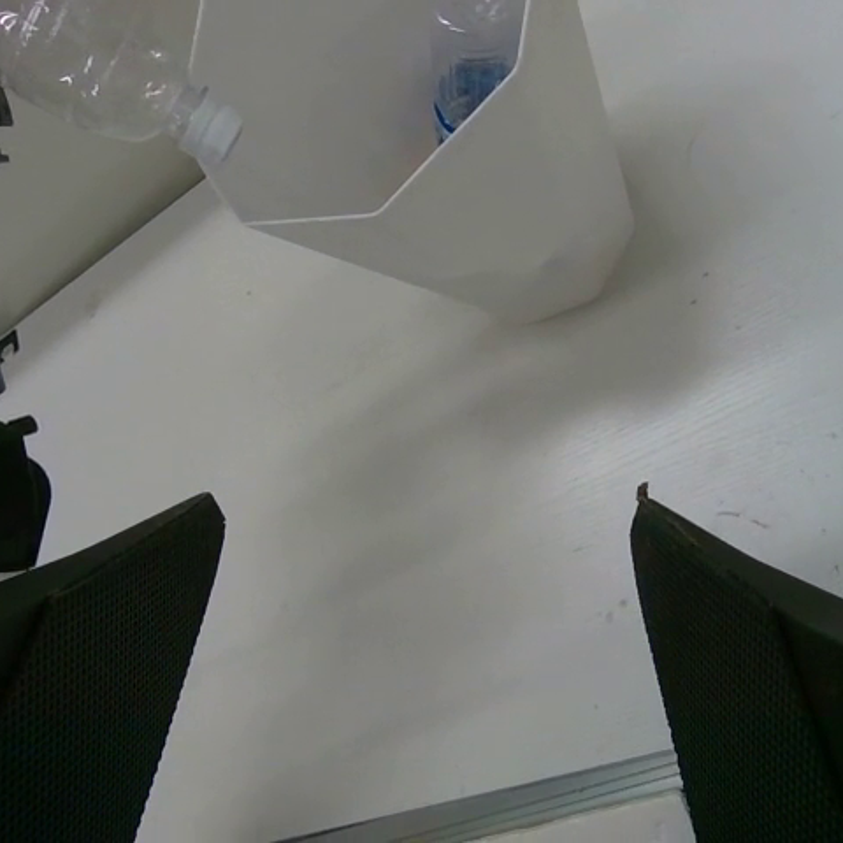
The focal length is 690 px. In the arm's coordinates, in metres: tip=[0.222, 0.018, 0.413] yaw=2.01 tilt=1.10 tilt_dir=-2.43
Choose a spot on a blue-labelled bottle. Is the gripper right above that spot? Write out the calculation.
Blue-labelled bottle: at (457, 97)
Spot straight below the gripper: (705, 527)
Error right in the picture ≈ -0.125 m
Error up in the picture ≈ 0.287 m
Picture right, in the arm's axes = (cos(yaw), sin(yaw)) = (cos(2.01), sin(2.01)) = (-0.425, 0.905)
Picture up, in the arm's axes = (-sin(yaw), cos(yaw)) = (-0.905, -0.425)
Move = error right * picture right + error up * picture up = -0.125 * (-0.425, 0.905) + 0.287 * (-0.905, -0.425) = (-0.207, -0.235) m
Target = tip + move = (0.222, 0.018) + (-0.207, -0.235) = (0.015, -0.217) m
Length of the move = sqrt((-0.207)^2 + (-0.235)^2) = 0.313 m
Lined up (within 0.02 m)? 0.313 >= 0.02, so no
